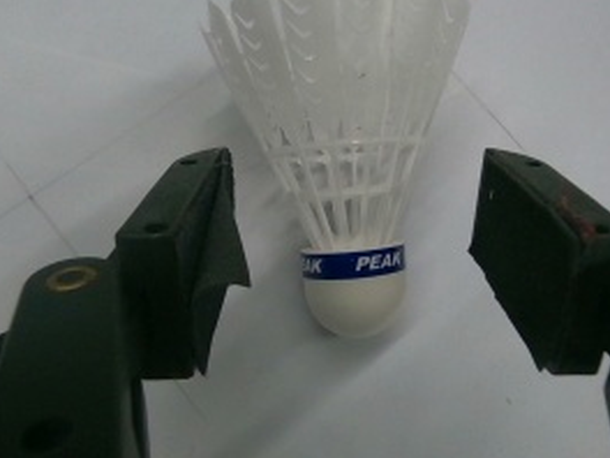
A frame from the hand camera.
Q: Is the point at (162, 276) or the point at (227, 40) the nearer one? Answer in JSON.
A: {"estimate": "point at (162, 276)"}
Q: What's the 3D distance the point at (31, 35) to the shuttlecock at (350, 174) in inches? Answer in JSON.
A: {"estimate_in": 4.2}
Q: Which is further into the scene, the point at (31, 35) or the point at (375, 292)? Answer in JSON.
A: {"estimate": "point at (31, 35)"}
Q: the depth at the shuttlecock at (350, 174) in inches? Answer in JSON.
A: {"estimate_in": 4.3}
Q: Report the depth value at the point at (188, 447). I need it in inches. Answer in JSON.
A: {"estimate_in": 5.0}
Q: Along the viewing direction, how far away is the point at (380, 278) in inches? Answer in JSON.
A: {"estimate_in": 4.4}
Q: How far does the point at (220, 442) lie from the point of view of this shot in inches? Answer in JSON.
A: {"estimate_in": 5.0}
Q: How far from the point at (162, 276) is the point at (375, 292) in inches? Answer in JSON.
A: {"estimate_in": 2.0}
